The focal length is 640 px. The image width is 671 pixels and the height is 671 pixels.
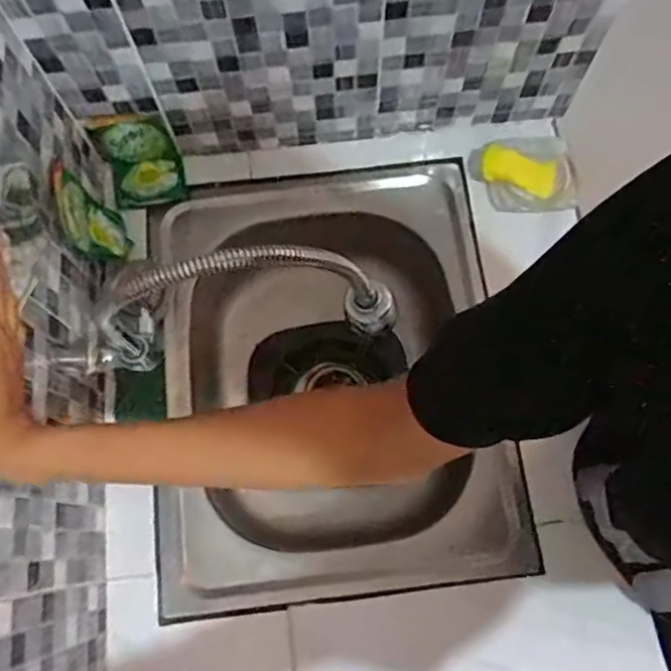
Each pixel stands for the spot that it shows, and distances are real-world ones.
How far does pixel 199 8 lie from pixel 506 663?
704 millimetres

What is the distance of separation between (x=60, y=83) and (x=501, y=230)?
521 mm

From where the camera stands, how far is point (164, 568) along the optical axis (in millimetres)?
671

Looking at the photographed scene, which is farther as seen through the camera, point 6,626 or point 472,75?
point 472,75

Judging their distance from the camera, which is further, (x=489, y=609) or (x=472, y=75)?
(x=472, y=75)

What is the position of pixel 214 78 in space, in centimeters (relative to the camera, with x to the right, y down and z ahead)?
(-13.0, -27.6, 68.3)

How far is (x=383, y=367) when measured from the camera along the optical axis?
86.4 centimetres

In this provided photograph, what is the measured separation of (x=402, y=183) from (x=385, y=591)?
1.577 feet

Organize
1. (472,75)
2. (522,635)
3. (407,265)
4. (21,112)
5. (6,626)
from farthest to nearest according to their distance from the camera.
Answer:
1. (407,265)
2. (472,75)
3. (522,635)
4. (21,112)
5. (6,626)

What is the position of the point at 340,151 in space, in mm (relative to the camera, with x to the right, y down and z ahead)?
(6, -239, 829)

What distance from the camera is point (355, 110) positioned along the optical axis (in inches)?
29.65

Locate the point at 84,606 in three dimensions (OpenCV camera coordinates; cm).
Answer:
(-24.0, 25.9, 60.8)

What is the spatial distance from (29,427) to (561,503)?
515mm

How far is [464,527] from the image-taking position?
2.213ft

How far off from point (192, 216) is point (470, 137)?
0.371m

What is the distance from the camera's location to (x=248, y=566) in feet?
2.222

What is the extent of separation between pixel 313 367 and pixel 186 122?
13.38 inches

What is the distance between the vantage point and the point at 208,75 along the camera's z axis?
2.231 feet

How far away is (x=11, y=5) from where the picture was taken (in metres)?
0.565

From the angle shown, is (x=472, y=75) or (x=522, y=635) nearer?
(x=522, y=635)

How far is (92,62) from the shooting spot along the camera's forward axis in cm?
64.3

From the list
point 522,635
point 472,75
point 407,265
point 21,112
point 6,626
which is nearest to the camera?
point 6,626

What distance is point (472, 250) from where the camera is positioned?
79.6cm
